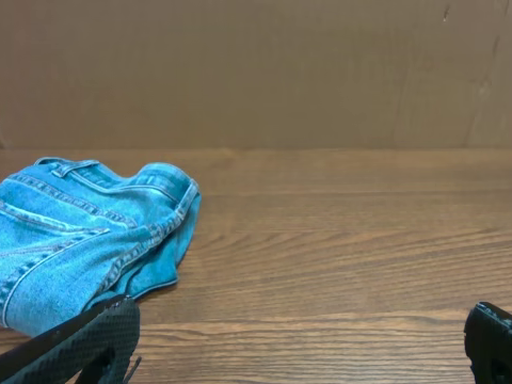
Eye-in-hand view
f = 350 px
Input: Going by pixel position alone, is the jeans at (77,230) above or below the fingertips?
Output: above
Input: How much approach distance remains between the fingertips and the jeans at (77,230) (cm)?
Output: 18.9 cm
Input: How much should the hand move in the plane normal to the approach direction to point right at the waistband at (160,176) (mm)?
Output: left 153 mm, down 73 mm
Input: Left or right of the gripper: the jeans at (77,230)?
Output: left
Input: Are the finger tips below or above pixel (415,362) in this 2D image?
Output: above
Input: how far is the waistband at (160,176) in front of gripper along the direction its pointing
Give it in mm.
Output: 265 mm
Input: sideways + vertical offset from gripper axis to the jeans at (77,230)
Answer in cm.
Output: left 20.3 cm, down 9.3 cm
